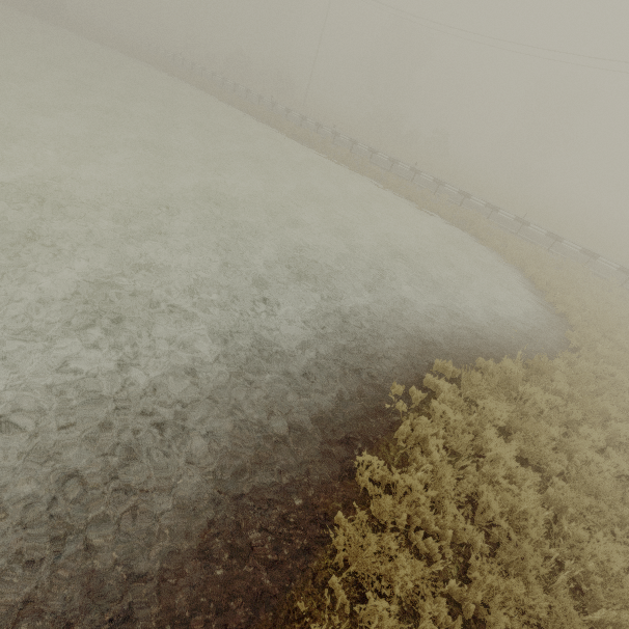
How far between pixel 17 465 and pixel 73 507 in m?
0.91

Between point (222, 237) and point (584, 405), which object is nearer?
point (584, 405)

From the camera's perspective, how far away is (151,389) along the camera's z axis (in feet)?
17.3

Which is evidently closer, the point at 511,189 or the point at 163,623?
the point at 163,623

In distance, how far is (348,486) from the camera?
15.8 feet

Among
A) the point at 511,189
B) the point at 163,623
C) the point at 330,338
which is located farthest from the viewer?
the point at 511,189

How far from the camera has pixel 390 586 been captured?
3.94 meters

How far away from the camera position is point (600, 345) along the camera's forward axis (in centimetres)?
1048

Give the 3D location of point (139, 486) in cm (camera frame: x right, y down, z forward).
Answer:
(-217, 213, 412)

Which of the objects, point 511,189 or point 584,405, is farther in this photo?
point 511,189

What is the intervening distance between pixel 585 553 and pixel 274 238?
33.9 ft

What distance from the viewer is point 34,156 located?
1148 cm

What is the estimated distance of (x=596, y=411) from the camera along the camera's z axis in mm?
7632

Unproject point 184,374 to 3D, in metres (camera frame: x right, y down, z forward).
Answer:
(-2.22, 1.02, 5.69)

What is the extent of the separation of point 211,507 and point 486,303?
10986 millimetres

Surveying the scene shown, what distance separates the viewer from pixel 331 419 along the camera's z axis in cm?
570

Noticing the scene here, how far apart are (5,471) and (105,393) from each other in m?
1.37

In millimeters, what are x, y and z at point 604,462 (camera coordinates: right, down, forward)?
(5601, 2858, 6275)

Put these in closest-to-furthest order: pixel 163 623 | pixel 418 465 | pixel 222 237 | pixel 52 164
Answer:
pixel 163 623
pixel 418 465
pixel 222 237
pixel 52 164

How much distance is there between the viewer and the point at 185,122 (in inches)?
827

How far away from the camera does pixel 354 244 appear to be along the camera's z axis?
12.9 m
